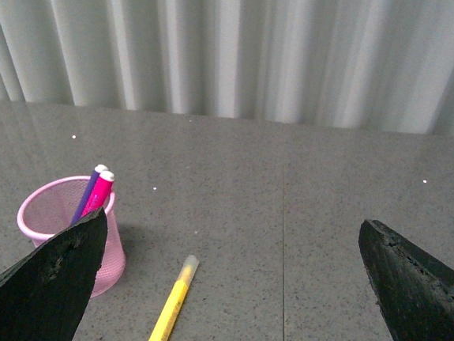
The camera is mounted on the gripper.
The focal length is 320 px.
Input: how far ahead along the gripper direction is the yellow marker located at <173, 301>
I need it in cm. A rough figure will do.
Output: 12 centimeters along the approach axis.
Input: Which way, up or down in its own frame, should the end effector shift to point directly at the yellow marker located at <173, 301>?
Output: Shift down.
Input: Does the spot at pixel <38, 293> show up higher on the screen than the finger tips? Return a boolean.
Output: False.
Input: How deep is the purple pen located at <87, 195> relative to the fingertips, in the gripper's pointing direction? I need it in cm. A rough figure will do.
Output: Roughly 18 centimeters ahead of the tips.
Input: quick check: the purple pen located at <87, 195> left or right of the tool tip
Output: Left, I think.
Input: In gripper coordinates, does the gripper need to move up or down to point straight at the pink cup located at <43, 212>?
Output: In the gripper's own frame, pointing straight at the pink cup located at <43, 212> requires the gripper to move down.
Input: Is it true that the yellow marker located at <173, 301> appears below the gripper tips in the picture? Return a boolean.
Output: True.
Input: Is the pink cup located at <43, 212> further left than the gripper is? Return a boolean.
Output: true
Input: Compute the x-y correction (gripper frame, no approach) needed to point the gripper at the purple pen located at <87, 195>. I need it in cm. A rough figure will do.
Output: It's 13 centimeters to the left and 13 centimeters down in the gripper's frame.
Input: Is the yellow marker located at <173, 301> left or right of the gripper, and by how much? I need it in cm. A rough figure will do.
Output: Probably 4 centimeters to the left.
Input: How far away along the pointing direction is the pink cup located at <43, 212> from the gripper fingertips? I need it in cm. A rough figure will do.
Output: About 18 centimeters along the axis.
